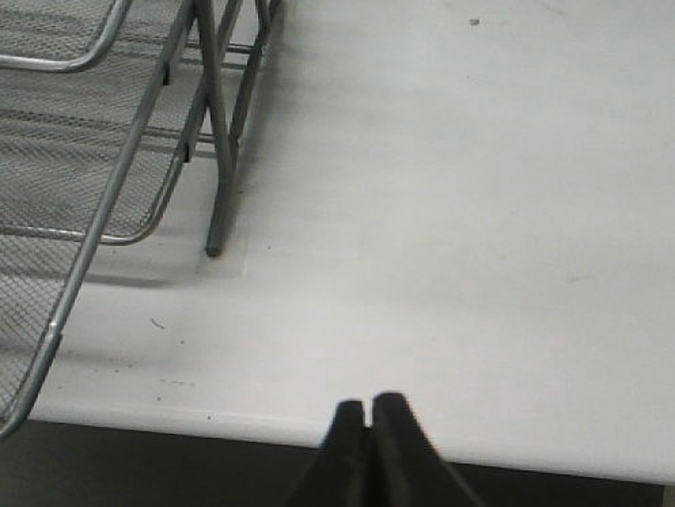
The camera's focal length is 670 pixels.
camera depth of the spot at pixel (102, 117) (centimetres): 50
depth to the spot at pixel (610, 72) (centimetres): 56
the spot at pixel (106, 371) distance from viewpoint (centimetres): 40
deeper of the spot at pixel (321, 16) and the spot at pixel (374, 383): spot at pixel (321, 16)
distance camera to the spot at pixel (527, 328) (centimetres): 42
